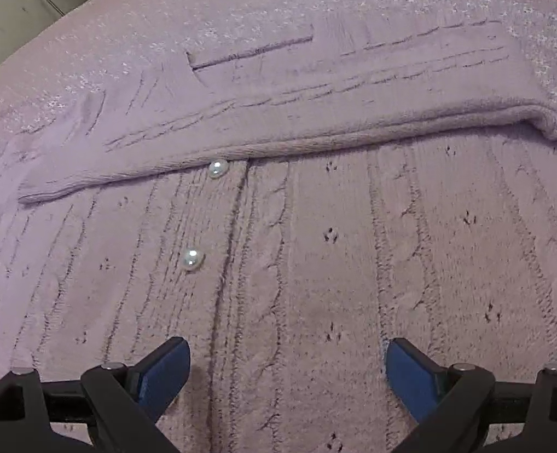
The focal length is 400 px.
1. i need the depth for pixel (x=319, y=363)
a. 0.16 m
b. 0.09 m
a
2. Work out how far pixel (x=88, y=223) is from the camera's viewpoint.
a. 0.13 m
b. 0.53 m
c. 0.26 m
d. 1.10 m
c
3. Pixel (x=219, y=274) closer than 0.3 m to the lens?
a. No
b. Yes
b
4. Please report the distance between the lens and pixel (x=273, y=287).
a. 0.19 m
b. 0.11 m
a
